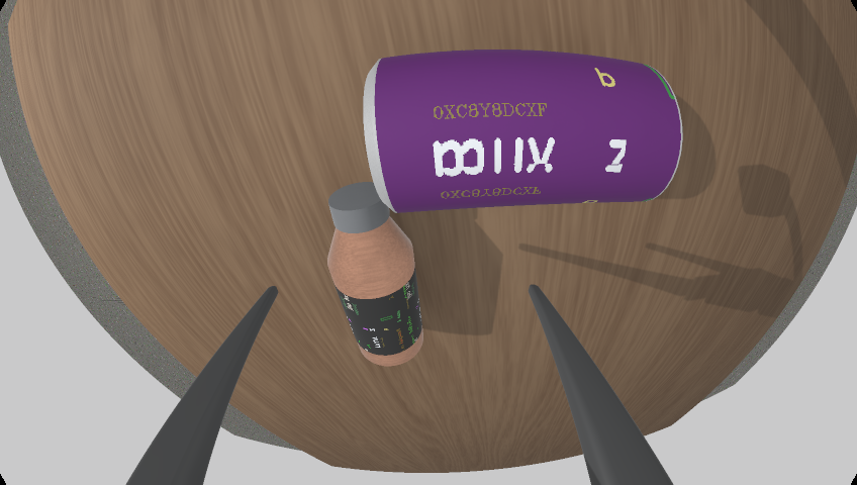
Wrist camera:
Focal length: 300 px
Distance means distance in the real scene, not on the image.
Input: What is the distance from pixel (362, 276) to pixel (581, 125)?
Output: Roughly 11.9 cm.
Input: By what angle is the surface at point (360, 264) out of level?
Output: Roughly 27 deg.
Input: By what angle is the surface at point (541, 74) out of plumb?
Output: Roughly 40 deg.
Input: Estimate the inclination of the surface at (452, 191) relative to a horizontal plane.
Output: Roughly 24 deg.
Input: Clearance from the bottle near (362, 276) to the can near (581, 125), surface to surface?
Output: Roughly 0.6 cm.
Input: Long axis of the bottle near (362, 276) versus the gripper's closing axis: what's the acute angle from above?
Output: Roughly 87 deg.
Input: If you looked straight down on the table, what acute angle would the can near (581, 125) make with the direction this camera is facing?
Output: Roughly 83 deg.
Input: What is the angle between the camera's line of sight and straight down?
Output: Roughly 37 deg.
